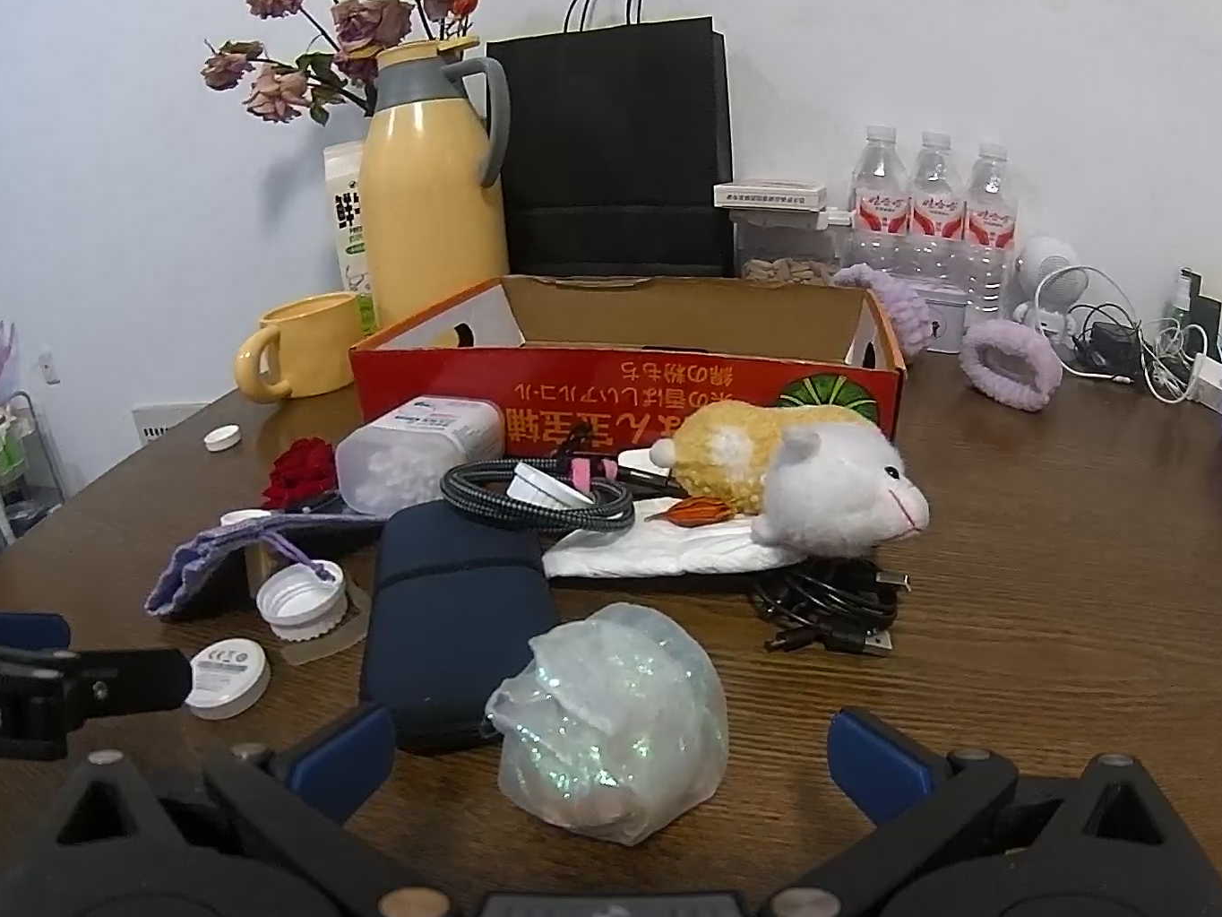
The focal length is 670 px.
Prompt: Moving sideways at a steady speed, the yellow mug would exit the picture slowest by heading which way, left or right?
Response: right

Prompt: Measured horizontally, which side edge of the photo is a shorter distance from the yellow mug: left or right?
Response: left

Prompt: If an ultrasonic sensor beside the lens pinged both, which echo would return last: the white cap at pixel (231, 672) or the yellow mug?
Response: the yellow mug

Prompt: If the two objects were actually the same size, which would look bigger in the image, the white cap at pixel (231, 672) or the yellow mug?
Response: the white cap

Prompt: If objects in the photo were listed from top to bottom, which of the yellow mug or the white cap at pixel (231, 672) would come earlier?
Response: the yellow mug

